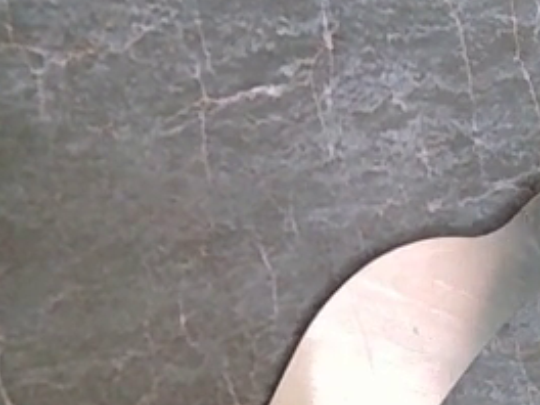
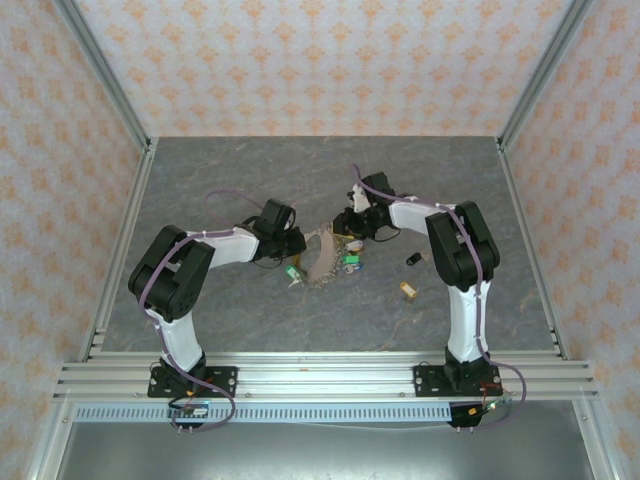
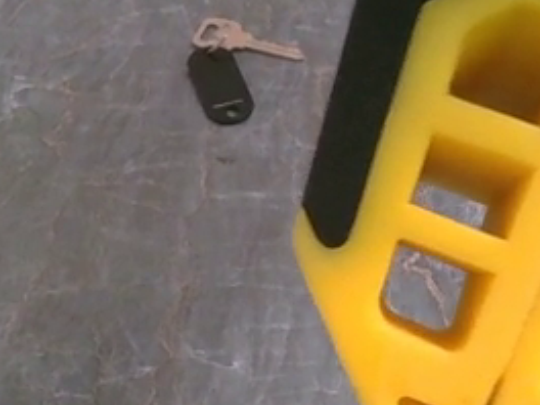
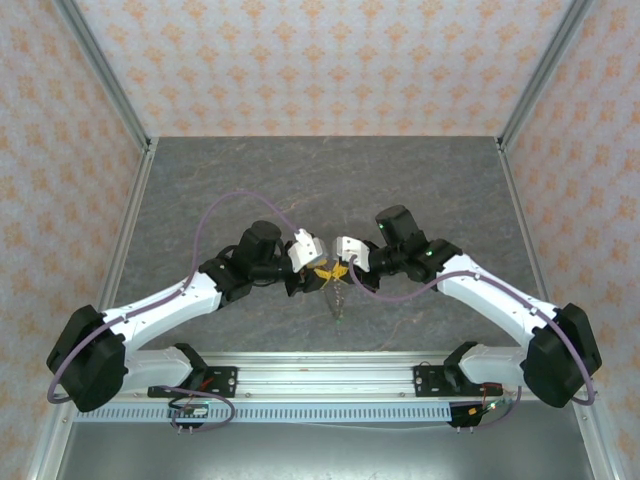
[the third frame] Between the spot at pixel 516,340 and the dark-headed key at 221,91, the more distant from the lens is the dark-headed key at 221,91.
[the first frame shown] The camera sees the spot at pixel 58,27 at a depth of 3.3 inches.
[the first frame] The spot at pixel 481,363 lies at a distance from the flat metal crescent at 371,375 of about 0.7 inches.
